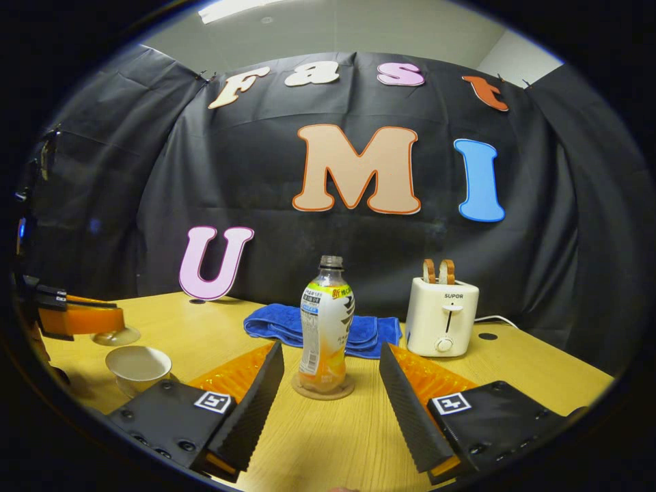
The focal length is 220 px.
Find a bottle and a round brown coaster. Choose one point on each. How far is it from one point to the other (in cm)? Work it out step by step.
Bottle: pixel (329, 298), depth ≈ 22.6 cm
Round brown coaster: pixel (347, 387), depth ≈ 26.8 cm
Difference across the image ≈ 17.6 cm
Depth difference = 26.8 − 22.6 = 4.2 cm
Straight-line distance = √(difference across the image² + depth difference²) = √(17.6² + 4.2²) = 18.1 cm
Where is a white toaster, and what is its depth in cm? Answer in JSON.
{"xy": [441, 313], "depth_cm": 34.9}
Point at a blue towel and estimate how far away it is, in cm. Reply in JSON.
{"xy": [274, 322], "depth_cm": 43.0}
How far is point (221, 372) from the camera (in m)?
0.091
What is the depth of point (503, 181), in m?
0.511
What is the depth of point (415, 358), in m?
0.118
